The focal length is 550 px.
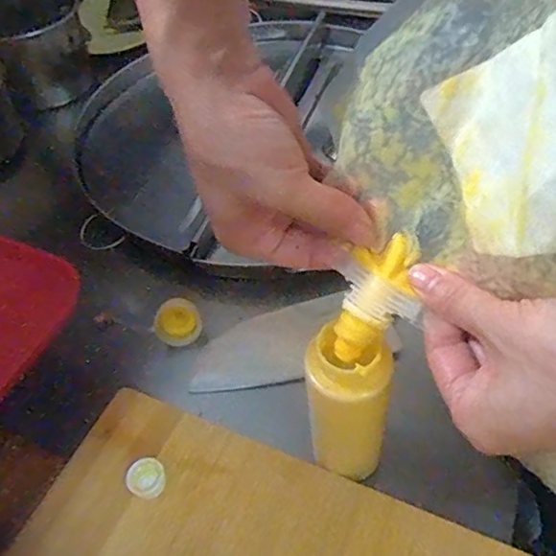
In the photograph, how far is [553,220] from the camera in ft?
0.622

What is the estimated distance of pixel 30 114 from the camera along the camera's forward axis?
705 millimetres

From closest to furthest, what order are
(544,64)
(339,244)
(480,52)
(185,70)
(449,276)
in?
1. (544,64)
2. (480,52)
3. (185,70)
4. (449,276)
5. (339,244)

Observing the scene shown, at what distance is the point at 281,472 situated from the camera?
0.377 m

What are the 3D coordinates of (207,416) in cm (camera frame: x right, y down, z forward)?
(-5.5, 10.9, 43.0)

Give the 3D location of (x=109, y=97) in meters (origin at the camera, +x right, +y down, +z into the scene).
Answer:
(-0.219, -0.236, 0.716)

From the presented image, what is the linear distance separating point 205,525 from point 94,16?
2.716ft

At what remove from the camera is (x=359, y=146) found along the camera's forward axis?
0.257 metres

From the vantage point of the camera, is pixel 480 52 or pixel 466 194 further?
pixel 466 194

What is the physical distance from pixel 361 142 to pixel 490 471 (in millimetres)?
252

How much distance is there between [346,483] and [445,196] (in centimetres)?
21.1

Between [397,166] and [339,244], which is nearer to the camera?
[397,166]

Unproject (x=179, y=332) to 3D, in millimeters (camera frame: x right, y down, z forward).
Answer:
(-84, 46, 467)

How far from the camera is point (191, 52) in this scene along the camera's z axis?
0.229m

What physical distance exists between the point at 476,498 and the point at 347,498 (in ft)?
0.280

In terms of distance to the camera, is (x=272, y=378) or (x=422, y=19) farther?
(x=272, y=378)

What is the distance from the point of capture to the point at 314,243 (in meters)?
0.285

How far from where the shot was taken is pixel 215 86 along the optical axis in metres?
0.232

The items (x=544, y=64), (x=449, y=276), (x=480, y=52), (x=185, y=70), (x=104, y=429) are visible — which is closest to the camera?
(x=544, y=64)

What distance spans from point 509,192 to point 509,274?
3.7 cm

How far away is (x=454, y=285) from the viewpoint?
9.78 inches

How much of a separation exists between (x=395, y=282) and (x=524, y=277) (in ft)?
0.207

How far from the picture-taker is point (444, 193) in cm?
25.1
